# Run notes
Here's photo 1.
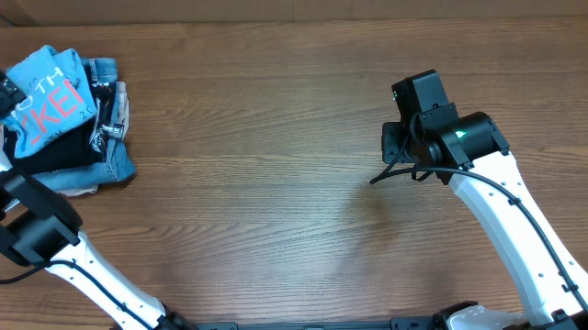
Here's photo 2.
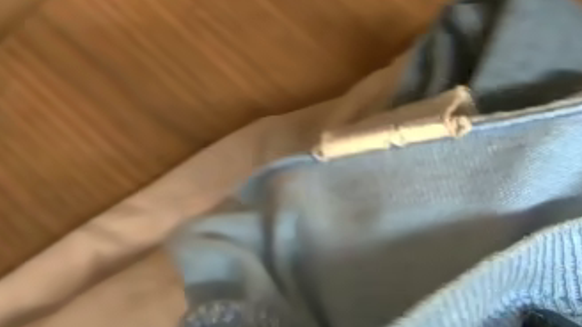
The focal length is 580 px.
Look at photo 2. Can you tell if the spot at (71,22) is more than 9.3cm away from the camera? yes
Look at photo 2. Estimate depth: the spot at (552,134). The depth is 12.8cm.
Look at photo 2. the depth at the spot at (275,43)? I'd estimate 23.1cm.
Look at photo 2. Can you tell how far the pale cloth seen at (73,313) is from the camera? Roughly 17.8cm.
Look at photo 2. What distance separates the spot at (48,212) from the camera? The depth is 21.0cm.
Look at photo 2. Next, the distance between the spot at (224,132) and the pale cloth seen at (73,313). Straight line: 8.5cm.
